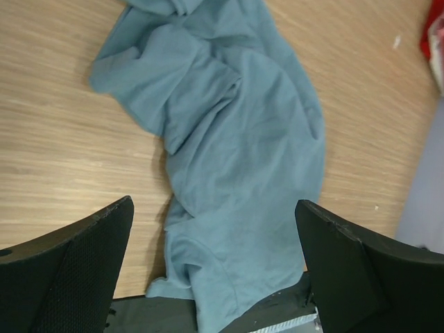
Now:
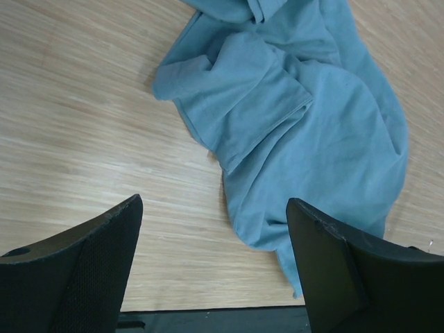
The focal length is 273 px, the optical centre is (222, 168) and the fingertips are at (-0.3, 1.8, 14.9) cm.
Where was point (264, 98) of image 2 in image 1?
[197, 82]
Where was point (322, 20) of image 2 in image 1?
[244, 17]
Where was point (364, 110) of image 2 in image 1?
[286, 95]
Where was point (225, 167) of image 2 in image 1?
[168, 148]
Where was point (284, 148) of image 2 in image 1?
[221, 124]
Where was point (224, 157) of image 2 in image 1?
[167, 139]
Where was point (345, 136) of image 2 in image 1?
[269, 117]
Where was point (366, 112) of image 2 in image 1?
[288, 96]
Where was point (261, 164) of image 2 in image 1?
[199, 141]
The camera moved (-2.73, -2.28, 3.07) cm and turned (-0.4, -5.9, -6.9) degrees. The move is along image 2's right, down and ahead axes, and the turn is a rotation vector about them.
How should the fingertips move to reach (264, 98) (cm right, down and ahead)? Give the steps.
Match in image 1: (197, 82)
Lens distortion: small
With the camera's turn undone = (197, 82) rotated by (0.4, 5.9, 6.9) degrees = (236, 79)
Parallax in x = 236 − 264 = -28 px
Pixels from centre = 236 − 222 = 14 px
Depth = (focal length × move right − pixels from centre × move ahead) ÷ parallax = (273 × (-2.73) − 14 × 3.07) ÷ (-28) = (-745.29 − 42.98) ÷ (-28) = -788.27 ÷ (-28) = 28.2 cm
Right of the camera = (x − centre x) × depth ÷ focal length = (264 − 222) × 28.2 ÷ 273 = 4.3 cm
Down from the camera = (y − centre y) × depth ÷ focal length = (98 − 168) × 28.2 ÷ 273 = -7.2 cm
From the fingertips = (right, down, depth) − fingertips = (4.3, -7.2, 28.2) − (-0.3, 1.8, 14.9) = (4.6, -9.0, 13.3) cm
Is that point where the fingertips would close? no
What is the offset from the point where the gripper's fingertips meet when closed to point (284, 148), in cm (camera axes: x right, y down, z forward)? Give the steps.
Match in image 1: (221, 124)
Lens distortion: small
With the camera's turn undone = (221, 124) rotated by (0.4, 5.9, 6.9) degrees = (255, 124)
Parallax in x = 255 − 284 = -29 px
Pixels from centre = 255 − 222 = 33 px
Depth = (focal length × move right − pixels from centre × move ahead) ÷ parallax = (273 × (-2.73) − 33 × 3.07) ÷ (-29) = (-745.29 − 101.31) ÷ (-29) = -846.6 ÷ (-29) = 29.2 cm
Right of the camera = (x − centre x) × depth ÷ focal length = (284 − 222) × 29.2 ÷ 273 = 6.6 cm
Down from the camera = (y − centre y) × depth ÷ focal length = (148 − 168) × 29.2 ÷ 273 = -2.1 cm
From the fingertips = (right, down, depth) − fingertips = (6.6, -2.1, 29.2) − (-0.3, 1.8, 14.9) = (6.9, -3.9, 14.3) cm
Is that point where the fingertips would close? no
